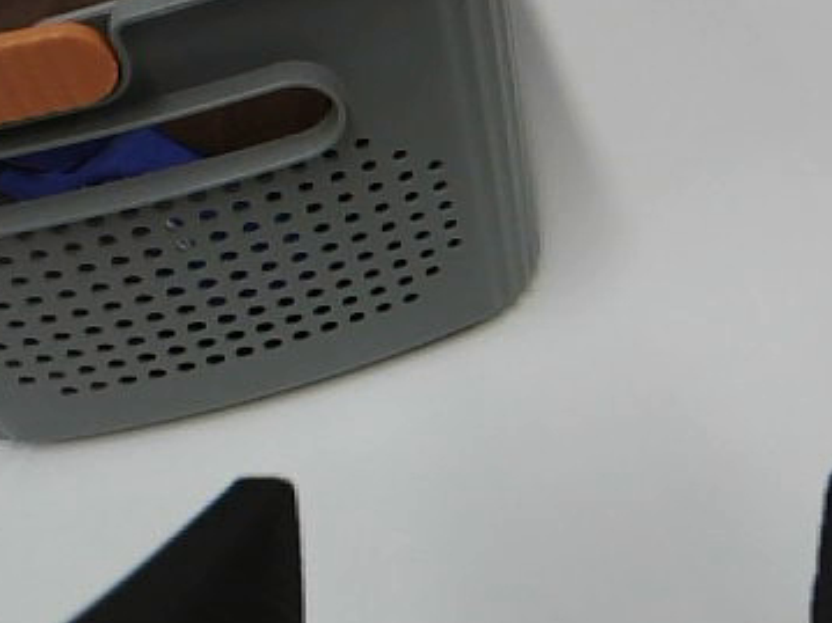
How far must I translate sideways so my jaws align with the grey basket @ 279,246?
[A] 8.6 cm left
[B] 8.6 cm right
[A] 8.6 cm left
